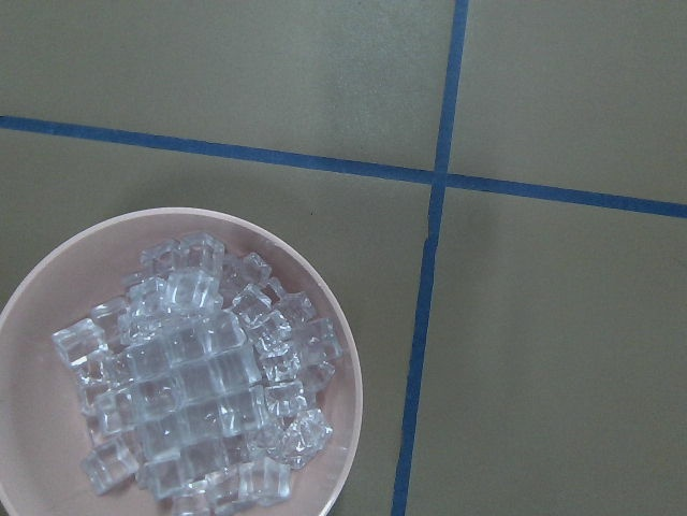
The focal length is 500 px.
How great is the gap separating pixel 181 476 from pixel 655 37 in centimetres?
45.3

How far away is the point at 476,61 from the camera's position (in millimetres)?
373

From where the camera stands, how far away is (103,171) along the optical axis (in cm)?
36.8

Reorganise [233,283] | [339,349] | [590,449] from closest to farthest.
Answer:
[339,349]
[233,283]
[590,449]

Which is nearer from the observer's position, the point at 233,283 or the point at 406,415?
the point at 233,283

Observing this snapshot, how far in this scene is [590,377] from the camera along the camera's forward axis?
0.357 metres

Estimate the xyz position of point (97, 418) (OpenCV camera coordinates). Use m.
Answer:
(-0.155, 0.102, 0.311)

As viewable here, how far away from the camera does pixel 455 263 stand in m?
0.362

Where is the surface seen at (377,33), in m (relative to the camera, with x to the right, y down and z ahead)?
(0.025, -0.168, 0.375)

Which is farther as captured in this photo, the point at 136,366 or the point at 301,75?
the point at 301,75

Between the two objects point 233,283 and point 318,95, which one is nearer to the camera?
point 233,283

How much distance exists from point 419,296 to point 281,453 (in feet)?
0.466

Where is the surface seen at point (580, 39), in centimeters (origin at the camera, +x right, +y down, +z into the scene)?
(17.8, -16.4, 37.4)

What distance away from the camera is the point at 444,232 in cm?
36.4

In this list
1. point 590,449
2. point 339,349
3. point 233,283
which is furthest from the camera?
point 590,449

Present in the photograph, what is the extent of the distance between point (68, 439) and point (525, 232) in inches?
13.21

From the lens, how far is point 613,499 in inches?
13.80

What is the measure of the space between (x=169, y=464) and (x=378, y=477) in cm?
14.4

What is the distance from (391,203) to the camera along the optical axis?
0.366m

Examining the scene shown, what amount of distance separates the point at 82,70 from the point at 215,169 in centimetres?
12.8

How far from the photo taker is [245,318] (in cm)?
30.4

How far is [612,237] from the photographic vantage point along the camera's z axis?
1.193 ft

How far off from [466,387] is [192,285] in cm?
20.3
